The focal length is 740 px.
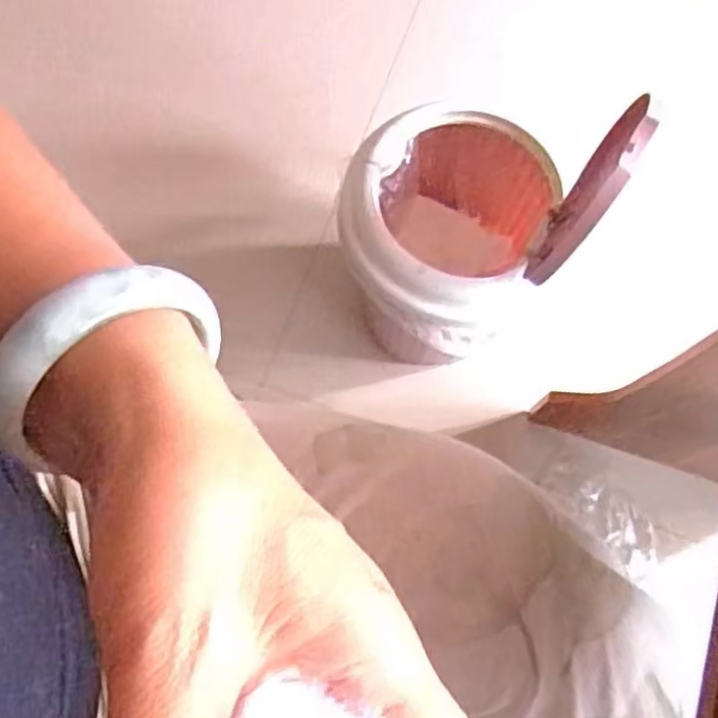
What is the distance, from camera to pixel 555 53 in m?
1.531

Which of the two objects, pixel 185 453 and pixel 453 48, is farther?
pixel 453 48

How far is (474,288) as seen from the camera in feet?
2.255

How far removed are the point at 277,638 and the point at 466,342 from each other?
2.121ft

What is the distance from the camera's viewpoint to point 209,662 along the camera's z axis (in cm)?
15.2

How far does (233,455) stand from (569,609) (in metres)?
0.245

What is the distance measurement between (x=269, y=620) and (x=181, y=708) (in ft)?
0.079

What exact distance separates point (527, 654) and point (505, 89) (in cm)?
142.2

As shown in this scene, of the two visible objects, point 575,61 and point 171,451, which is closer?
point 171,451

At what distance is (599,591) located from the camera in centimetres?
37.7

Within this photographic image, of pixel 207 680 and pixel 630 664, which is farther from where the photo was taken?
pixel 630 664

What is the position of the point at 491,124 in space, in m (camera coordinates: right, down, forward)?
(0.136, -0.241, 0.762)

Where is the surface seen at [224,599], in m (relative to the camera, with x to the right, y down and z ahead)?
(-0.028, 0.050, 0.156)

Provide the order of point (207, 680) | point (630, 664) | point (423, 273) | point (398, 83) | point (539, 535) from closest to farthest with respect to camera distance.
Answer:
1. point (207, 680)
2. point (539, 535)
3. point (630, 664)
4. point (423, 273)
5. point (398, 83)

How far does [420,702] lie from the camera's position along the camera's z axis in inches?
6.44

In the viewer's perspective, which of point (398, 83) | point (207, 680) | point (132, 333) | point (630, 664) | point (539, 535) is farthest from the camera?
point (398, 83)

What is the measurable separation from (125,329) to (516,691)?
0.942 ft

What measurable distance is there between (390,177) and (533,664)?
527 mm

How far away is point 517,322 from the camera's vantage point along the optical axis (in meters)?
1.199

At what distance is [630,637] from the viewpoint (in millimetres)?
399

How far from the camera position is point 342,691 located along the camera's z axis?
16.2 cm

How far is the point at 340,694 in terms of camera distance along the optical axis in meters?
0.162

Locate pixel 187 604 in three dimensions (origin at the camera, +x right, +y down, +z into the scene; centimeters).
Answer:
(-3.5, 5.0, 15.3)
